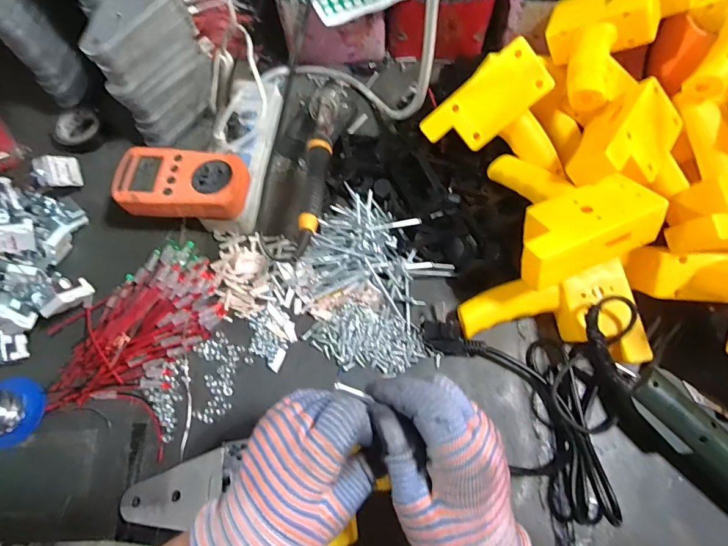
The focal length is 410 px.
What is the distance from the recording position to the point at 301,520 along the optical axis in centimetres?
21.9

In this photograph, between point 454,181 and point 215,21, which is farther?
point 215,21

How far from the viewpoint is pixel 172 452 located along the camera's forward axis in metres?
0.375

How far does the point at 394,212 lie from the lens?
17.86 inches

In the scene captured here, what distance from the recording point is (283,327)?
1.370 ft

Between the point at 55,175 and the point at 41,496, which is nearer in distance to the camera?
the point at 41,496

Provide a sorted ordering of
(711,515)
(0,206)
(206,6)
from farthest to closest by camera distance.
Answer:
(206,6) → (0,206) → (711,515)

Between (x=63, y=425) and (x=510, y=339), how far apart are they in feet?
1.463

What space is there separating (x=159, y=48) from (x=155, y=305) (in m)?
0.275

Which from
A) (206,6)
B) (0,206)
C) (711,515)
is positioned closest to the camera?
(711,515)

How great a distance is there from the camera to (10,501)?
374mm

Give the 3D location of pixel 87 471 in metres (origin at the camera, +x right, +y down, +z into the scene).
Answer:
(-0.255, 0.183, 0.377)

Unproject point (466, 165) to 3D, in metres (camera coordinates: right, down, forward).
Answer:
(0.116, -0.122, 0.464)

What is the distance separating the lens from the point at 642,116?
1.229 feet

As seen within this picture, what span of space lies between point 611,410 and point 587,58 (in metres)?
0.347

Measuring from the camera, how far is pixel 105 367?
0.397 m

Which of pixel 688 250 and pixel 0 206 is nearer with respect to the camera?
pixel 688 250

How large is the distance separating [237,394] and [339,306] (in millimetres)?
131

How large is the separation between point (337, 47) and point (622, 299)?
458 mm

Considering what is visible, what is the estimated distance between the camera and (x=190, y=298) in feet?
1.384

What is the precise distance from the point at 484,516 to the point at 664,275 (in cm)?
29.9

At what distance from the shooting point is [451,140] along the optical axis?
469 millimetres

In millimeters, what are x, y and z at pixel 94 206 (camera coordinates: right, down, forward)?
(-325, -80, 495)
